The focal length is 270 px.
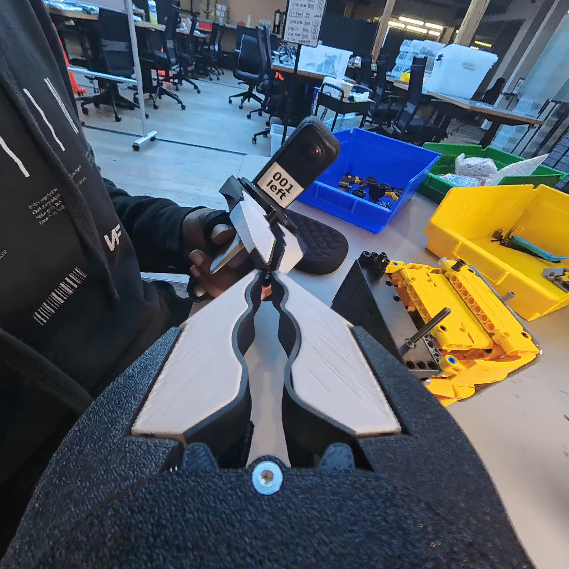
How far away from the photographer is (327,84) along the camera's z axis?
6.620ft

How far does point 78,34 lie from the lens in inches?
105.27

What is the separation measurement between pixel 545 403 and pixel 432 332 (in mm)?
211

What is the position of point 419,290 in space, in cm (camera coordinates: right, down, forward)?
(10.2, 0.6, 21.6)

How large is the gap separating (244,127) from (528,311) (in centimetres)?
414.2

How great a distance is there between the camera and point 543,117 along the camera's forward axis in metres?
4.67

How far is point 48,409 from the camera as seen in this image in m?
0.15

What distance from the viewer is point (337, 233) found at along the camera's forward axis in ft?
1.48

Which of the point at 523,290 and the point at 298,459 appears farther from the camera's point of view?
the point at 523,290

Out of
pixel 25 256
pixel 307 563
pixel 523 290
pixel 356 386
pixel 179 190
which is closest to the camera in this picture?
pixel 307 563

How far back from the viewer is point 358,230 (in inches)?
20.36

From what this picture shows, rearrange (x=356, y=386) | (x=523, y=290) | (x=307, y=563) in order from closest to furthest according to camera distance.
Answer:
(x=307, y=563) < (x=356, y=386) < (x=523, y=290)

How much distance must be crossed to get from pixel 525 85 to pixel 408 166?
6300 millimetres

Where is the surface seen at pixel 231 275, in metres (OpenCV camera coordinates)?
(-0.051, -0.007, 0.257)

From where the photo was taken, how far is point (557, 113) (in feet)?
14.69

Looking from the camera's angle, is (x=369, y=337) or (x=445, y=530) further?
(x=369, y=337)

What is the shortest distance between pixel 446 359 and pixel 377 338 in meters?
0.04

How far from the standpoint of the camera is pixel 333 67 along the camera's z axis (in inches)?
98.50

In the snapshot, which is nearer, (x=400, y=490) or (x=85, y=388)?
(x=400, y=490)

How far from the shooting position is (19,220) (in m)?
0.15

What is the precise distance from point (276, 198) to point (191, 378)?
0.25 m

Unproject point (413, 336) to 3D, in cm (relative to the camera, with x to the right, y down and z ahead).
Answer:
(8.2, 3.4, 17.9)

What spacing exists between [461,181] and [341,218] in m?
0.37
